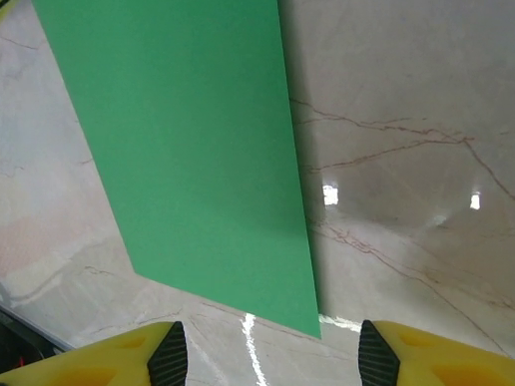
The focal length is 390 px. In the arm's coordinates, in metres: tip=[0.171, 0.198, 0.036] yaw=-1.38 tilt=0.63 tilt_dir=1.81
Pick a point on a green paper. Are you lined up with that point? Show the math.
Green paper: pixel (165, 39)
Spot straight below the gripper: (330, 275)
Error right in the picture ≈ -0.057 m
Error up in the picture ≈ 0.062 m
Picture right, in the arm's axes = (cos(yaw), sin(yaw)) = (cos(-1.38), sin(-1.38)) = (0.190, -0.982)
Picture up, in the arm's axes = (-sin(yaw), cos(yaw)) = (0.982, 0.190)
Move = error right × picture right + error up × picture up = -0.057 × (0.190, -0.982) + 0.062 × (0.982, 0.190) = (0.050, 0.068) m
Target = tip + move = (0.171, 0.198) + (0.050, 0.068) = (0.221, 0.266) m
Distance to move = √(0.050² + 0.068²) = 0.084 m
Lined up (within 0.02 m)? 0.084 ≥ 0.02, so no
